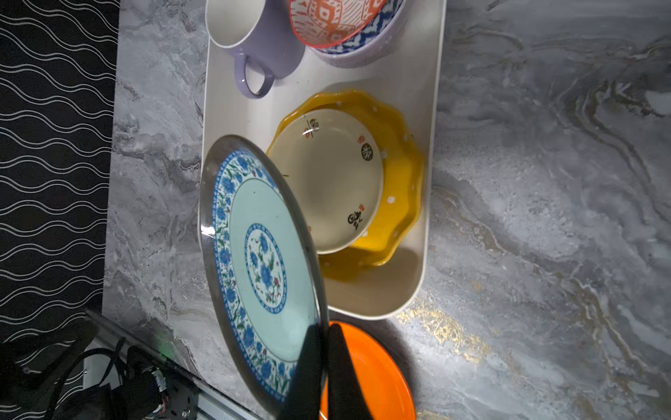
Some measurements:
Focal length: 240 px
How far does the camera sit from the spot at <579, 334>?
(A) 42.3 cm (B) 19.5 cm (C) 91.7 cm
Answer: (B) 19.5 cm
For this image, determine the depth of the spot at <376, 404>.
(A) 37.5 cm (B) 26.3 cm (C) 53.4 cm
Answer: (B) 26.3 cm
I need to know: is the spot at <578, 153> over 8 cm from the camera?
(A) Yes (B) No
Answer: (A) Yes
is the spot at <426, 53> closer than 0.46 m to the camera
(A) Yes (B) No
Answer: (A) Yes
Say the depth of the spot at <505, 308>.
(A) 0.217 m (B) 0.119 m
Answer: (A) 0.217 m
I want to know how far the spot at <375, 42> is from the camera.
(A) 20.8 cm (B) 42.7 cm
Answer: (A) 20.8 cm
